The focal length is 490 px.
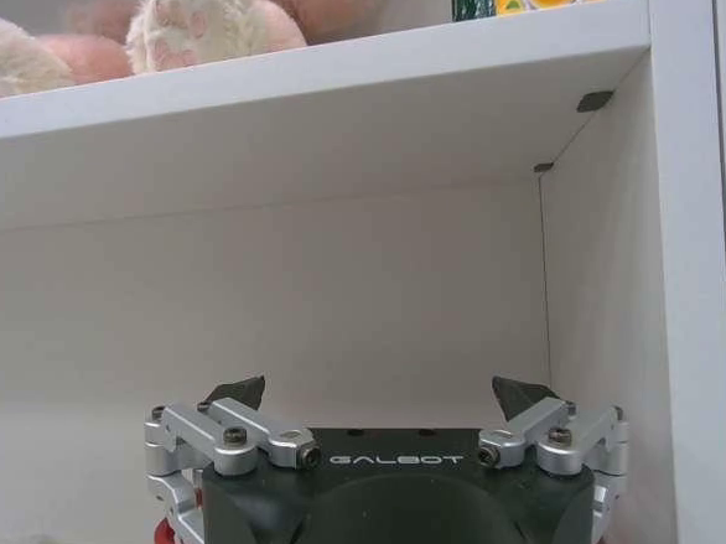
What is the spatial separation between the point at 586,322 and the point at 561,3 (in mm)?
158

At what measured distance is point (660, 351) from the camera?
0.163 meters

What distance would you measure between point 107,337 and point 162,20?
355 millimetres

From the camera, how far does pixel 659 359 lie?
6.50 inches

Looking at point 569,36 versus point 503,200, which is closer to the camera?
point 569,36

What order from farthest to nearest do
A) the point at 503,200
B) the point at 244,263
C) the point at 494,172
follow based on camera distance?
the point at 244,263 → the point at 503,200 → the point at 494,172

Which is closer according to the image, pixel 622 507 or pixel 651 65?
pixel 651 65

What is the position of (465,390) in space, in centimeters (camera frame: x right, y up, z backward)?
(8.5, -9.9, -40.3)

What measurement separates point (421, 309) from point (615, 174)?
0.228 meters

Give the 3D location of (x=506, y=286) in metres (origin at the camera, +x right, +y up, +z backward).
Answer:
(0.116, -0.012, -0.396)

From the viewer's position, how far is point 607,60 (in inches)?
6.58

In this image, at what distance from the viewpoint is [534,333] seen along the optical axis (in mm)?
392

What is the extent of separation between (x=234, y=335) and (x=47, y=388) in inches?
8.52

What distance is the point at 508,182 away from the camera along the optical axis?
1.287 ft

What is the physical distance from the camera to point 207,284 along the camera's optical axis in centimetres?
44.9

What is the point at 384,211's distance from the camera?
0.415 meters

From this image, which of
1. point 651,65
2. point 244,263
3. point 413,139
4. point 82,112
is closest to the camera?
point 651,65

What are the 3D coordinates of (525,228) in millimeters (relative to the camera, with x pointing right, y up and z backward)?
(131, 35, -393)

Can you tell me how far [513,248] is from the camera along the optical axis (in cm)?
39.5

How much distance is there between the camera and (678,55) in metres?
0.156

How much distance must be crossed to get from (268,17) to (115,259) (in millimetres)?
333

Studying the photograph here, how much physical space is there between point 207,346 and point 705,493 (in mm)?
389
